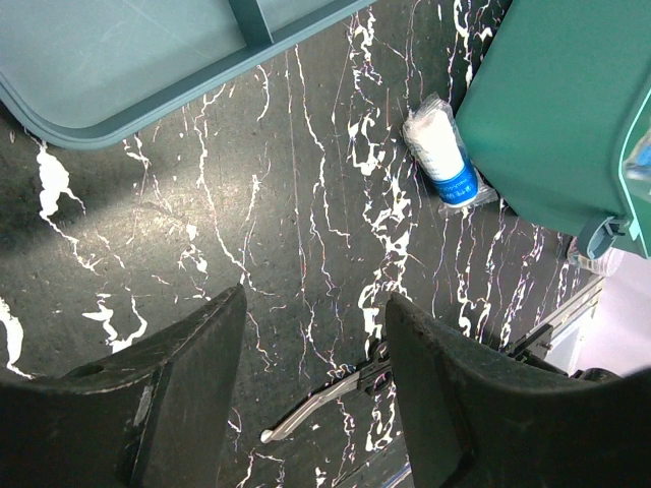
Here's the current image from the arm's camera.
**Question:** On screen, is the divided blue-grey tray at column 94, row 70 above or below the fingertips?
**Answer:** above

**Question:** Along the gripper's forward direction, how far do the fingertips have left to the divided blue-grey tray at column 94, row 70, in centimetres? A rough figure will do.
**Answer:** 8

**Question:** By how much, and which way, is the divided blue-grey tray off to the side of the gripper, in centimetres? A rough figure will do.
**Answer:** 9 to the left

